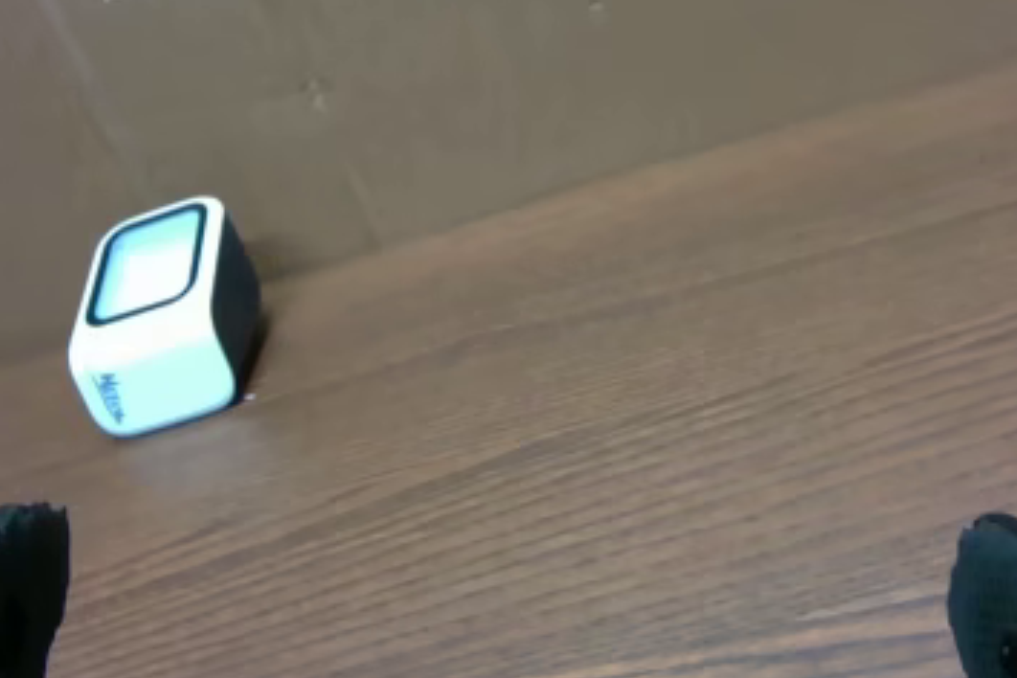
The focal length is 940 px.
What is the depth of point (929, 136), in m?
0.536
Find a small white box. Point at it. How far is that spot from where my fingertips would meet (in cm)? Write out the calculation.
Where the fingertips would meet: pixel (509, 560), depth ≈ 9.5 cm
Small white box: pixel (165, 326), depth ≈ 51.1 cm
Forward = object depth − fingertip depth = 51.1 − 9.5 = 41.6 cm
Right of the fingertips ≈ -19.0 cm
Down from the fingertips ≈ 2.5 cm
Straight-line distance = √(forward² + right² + down²) = √(41.6² + (-19.0)² + 2.5²) = 45.8 cm
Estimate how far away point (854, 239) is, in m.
0.468
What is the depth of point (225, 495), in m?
0.452
